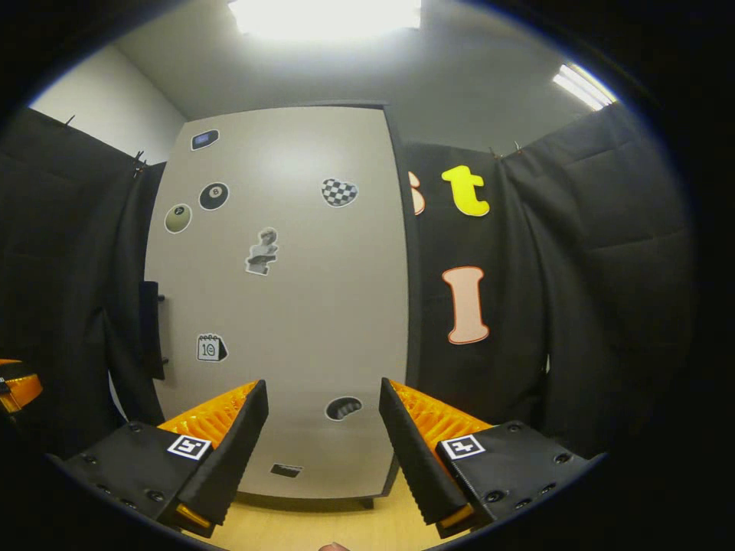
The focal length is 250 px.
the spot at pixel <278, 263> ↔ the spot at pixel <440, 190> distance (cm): 88.2
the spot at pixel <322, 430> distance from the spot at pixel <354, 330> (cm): 16.4
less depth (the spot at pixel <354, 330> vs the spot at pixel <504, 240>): spot at pixel <354, 330>
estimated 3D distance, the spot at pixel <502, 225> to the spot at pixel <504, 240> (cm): 7.7
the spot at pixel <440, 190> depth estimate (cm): 94.5
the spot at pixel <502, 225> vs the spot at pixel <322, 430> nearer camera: spot at pixel <322, 430>
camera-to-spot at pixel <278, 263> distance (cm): 27.1
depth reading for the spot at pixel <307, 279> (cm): 27.5
